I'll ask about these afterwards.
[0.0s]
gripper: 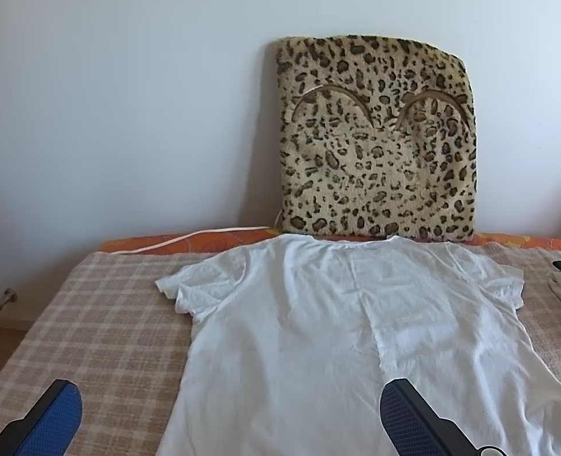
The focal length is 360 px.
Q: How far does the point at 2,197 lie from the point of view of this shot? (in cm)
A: 70.5 cm
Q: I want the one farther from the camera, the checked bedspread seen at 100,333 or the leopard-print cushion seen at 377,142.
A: the leopard-print cushion
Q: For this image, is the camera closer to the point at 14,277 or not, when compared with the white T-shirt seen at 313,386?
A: no
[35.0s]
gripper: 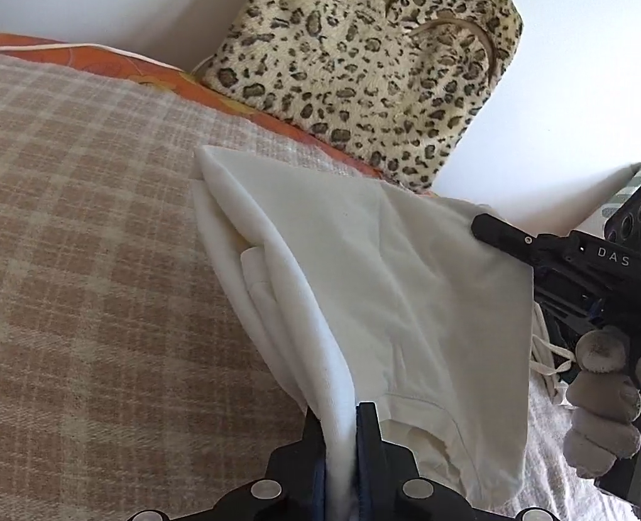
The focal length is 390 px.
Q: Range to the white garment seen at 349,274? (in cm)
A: 17.2 cm
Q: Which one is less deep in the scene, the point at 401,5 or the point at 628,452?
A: the point at 628,452
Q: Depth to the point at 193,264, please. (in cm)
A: 21.7 cm
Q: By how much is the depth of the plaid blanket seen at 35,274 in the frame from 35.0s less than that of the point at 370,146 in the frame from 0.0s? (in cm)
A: 44.4 cm
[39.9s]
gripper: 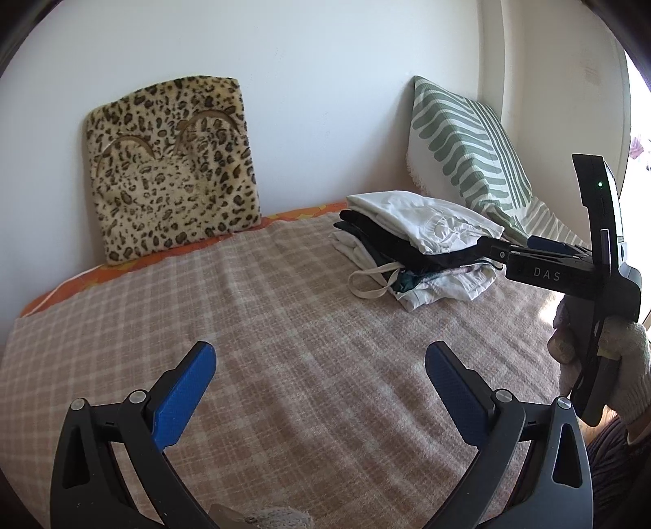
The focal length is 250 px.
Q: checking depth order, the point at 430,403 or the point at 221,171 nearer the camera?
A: the point at 430,403
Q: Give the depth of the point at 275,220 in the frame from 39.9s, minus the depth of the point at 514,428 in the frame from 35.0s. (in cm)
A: 38.4 cm
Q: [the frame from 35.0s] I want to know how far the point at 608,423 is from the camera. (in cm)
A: 15.8 cm
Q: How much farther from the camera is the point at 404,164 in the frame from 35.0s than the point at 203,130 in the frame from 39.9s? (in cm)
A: 11.7 cm
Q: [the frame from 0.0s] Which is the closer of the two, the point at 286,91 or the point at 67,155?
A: the point at 286,91
